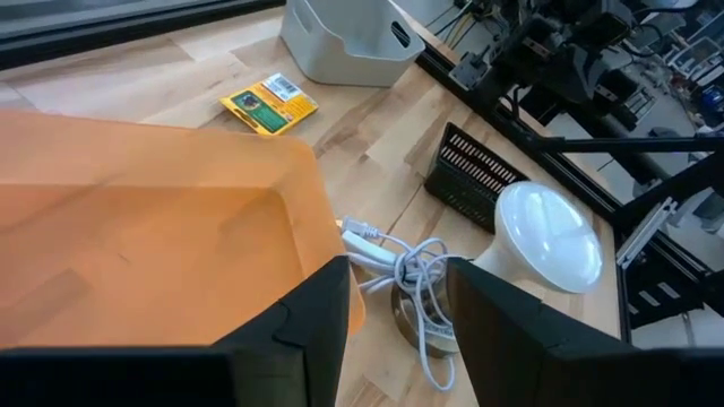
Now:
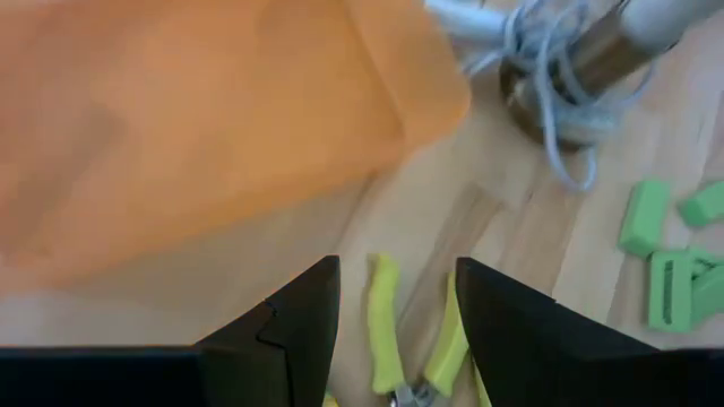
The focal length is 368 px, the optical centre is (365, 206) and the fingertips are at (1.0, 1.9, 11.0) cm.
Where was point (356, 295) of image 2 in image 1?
out of view
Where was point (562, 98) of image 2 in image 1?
[429, 318]
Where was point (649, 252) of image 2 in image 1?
out of view
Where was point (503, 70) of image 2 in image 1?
[394, 290]
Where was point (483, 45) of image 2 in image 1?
[381, 272]
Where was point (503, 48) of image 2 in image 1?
[394, 276]
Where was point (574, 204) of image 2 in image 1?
[440, 400]
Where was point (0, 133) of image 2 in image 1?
out of view
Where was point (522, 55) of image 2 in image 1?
[405, 284]
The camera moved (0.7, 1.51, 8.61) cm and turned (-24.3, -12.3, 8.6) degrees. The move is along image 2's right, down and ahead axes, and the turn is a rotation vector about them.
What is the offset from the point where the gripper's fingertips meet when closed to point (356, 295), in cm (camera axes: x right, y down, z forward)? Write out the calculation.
Same point in image 1: out of view, so can't triangulate
Depth ≈ 21.6 cm
Right of the camera = (x − centre x) × depth / focal length = (356 − 365) × 21.6 / 368 = -0.5 cm
Down from the camera = (y − centre y) × depth / focal length = (295 − 206) × 21.6 / 368 = 5.2 cm
Offset = (right, down, depth) − fingertips = (-0.5, 5.2, 21.6) − (1.0, 1.9, 11.0) = (-1.5, 3.3, 10.6) cm
Would closing now pinch that exact spot? no
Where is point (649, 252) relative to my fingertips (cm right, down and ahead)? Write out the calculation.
Same point in image 1: out of view, so can't triangulate
Depth ≈ 25.8 cm
Right of the camera ≈ 20.3 cm
Down from the camera ≈ 3.3 cm
Offset = (right, down, depth) − fingertips = (20.3, 3.3, 25.8) − (1.0, 1.9, 11.0) = (19.3, 1.4, 14.8) cm
Would closing now pinch that exact spot? no
